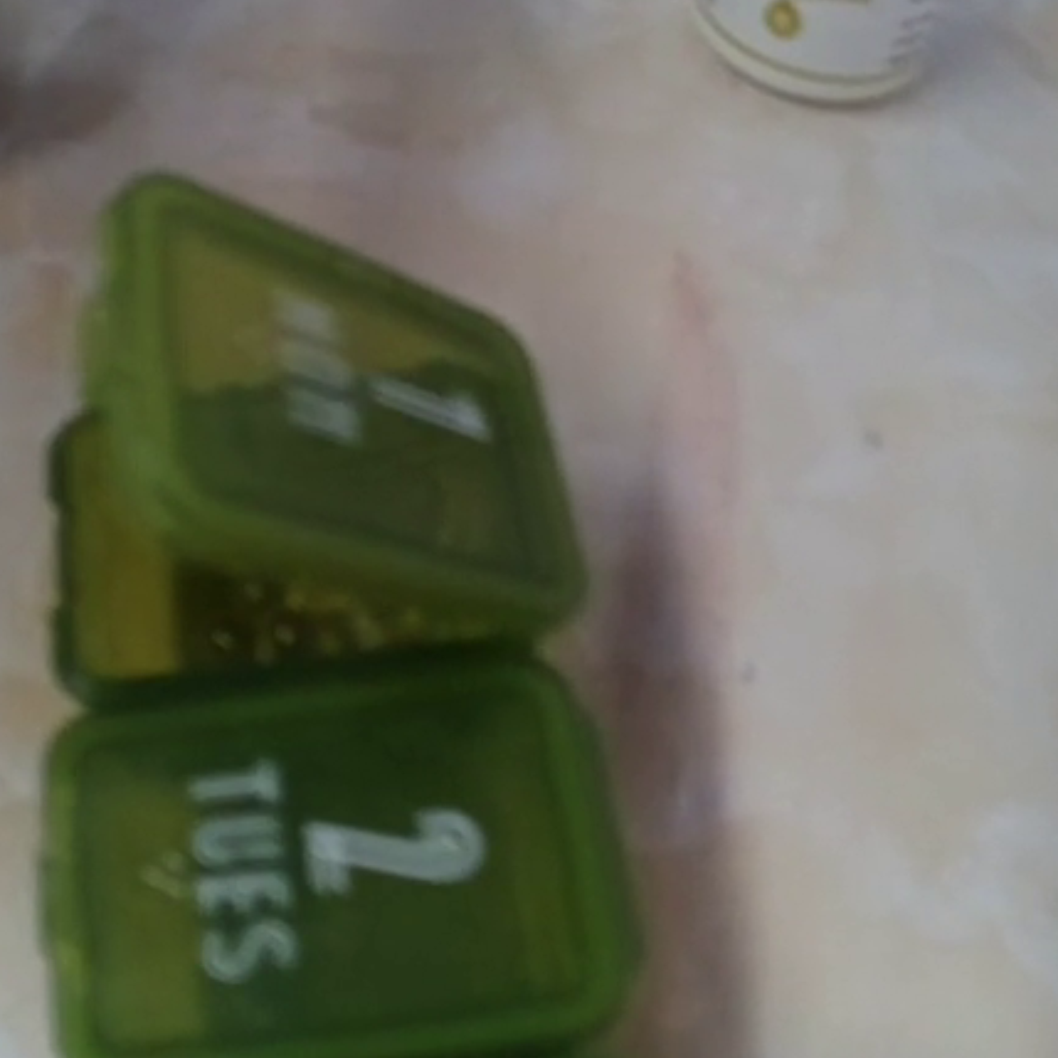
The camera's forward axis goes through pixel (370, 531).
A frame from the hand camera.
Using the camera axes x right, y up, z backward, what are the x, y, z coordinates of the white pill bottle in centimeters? (5.5, 6.3, -14.3)
